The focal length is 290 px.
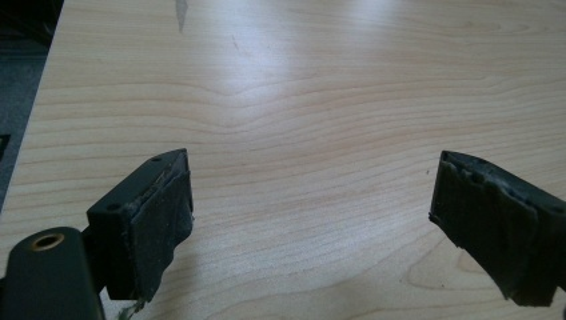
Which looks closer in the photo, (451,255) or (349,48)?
(451,255)

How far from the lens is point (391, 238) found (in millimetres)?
129

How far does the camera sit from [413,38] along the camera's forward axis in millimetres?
262

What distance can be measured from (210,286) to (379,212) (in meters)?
0.081

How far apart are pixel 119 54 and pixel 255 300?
15.5cm

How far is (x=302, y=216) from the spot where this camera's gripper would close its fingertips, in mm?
22

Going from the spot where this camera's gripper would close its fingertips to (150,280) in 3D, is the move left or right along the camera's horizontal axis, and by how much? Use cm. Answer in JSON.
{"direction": "left", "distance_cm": 4.2}

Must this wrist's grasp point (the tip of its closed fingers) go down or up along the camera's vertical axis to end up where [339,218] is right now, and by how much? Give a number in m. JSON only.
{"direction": "down", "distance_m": 0.019}

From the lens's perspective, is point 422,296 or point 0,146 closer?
point 422,296

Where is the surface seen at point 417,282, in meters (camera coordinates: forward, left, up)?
(0.119, -0.055, -0.050)

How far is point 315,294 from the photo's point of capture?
0.353 feet

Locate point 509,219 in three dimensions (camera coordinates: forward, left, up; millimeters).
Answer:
(67, -53, -14)

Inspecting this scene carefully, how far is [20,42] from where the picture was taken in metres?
0.869

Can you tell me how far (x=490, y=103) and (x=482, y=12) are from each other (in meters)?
0.203

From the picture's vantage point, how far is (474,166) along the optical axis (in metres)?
0.079

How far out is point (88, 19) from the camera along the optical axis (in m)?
0.182

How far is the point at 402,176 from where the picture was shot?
153 mm

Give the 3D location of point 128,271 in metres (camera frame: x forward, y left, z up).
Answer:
(0.065, 0.035, -0.025)

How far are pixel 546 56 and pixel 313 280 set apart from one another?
35.6 cm

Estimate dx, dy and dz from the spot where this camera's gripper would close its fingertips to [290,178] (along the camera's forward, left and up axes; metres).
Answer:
(0.024, 0.006, -0.001)

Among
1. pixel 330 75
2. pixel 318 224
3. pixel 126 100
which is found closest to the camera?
pixel 318 224

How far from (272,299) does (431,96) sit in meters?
0.180

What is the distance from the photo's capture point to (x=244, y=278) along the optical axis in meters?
0.106

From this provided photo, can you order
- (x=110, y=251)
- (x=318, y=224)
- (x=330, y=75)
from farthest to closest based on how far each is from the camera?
(x=330, y=75) > (x=318, y=224) > (x=110, y=251)

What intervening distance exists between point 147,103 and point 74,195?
0.058 metres

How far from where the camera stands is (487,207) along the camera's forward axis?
7.3 cm
